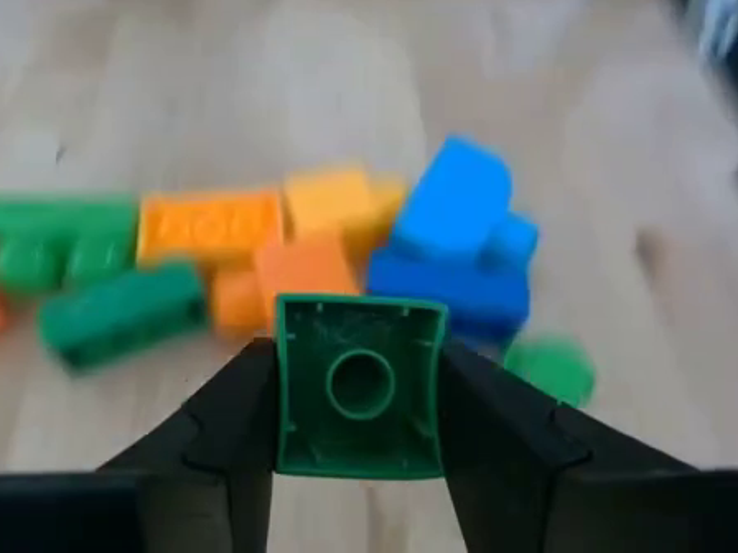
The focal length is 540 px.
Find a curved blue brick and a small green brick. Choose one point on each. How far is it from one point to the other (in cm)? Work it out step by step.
Curved blue brick: pixel (455, 208), depth: about 23.0 cm
Small green brick: pixel (60, 237), depth: about 22.7 cm
Offset in the image plane: about 17.0 cm
Depth offset = 23.0 - 22.7 = 0.3 cm
Straight-line distance = sqrt(offset in the image plane^2 + depth offset^2) = sqrt(17.0^2 + 0.3^2) = 17.0 cm
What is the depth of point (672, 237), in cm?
26.0
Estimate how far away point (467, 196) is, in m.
0.233
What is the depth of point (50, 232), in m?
0.226
